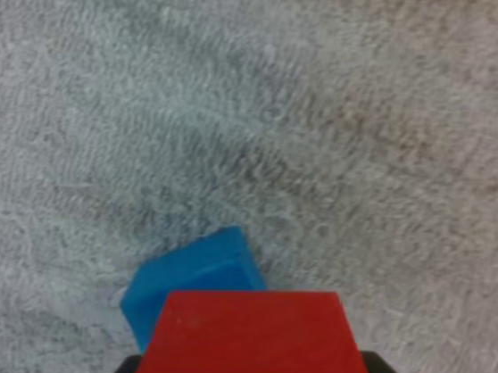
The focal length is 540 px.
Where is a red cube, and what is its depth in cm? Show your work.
Position in the image: (235, 359)
Endpoints: (143, 360), (361, 360)
Apparent size = 361 − 143 = 218 px
Real size ≈ 3.6 cm
Depth = focal length × real size / apparent size = 540 × 3.6 / 218 = 8.9 cm
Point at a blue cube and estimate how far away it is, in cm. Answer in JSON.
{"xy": [217, 262], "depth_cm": 15.5}
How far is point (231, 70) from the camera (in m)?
0.172
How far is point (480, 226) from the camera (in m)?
0.190
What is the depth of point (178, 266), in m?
0.167
